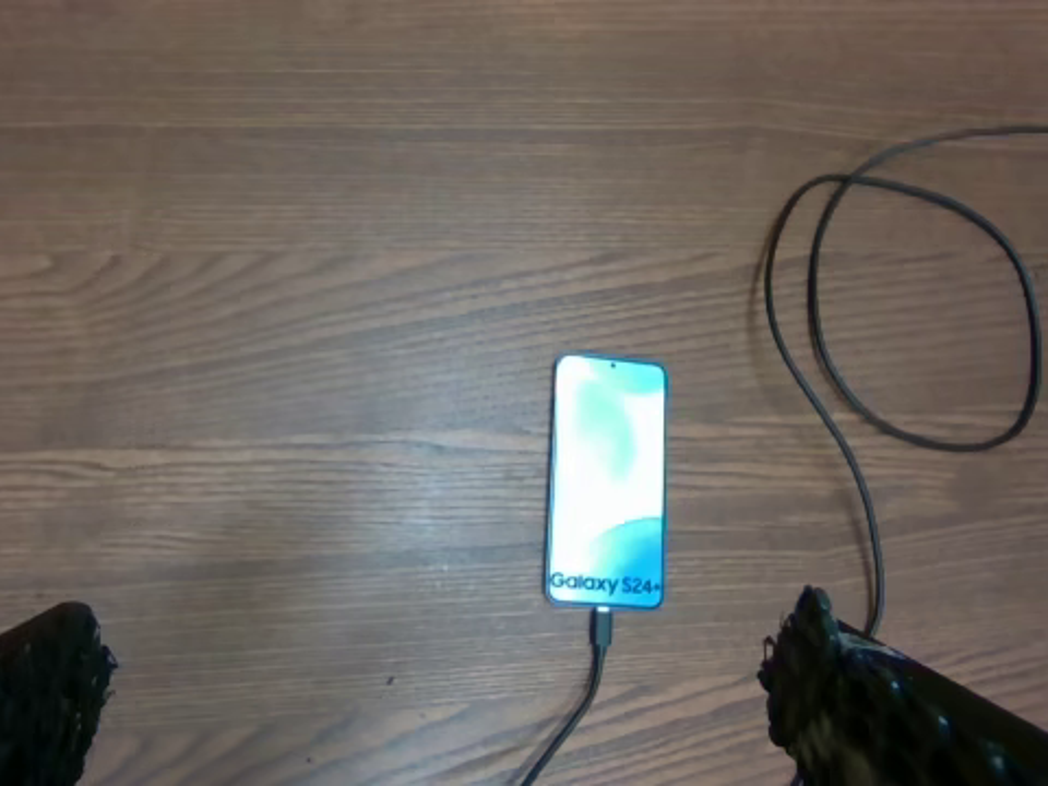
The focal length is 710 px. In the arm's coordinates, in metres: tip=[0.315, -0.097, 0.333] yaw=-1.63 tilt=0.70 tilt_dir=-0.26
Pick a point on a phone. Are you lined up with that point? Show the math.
Phone: at (608, 505)
Going straight down, the gripper lands at: (354, 577)
Gap right in the picture ≈ 0.157 m
Gap up in the picture ≈ 0.045 m
Picture right, in the arm's axes = (cos(yaw), sin(yaw)) = (cos(-1.63), sin(-1.63)) = (-0.059, -0.998)
Picture up, in the arm's axes = (-sin(yaw), cos(yaw)) = (0.998, -0.059)
Move = gap right × picture right + gap up × picture up = 0.157 × (-0.059, -0.998) + 0.045 × (0.998, -0.059) = (0.036, -0.159) m
New position = tip + move = (0.315, -0.097) + (0.036, -0.159) = (0.351, -0.256) m
Length of the move = √(0.036² + (-0.159)²) = 0.163 m
Lined up (within 0.02 m)? 0.163 ≥ 0.02, so no
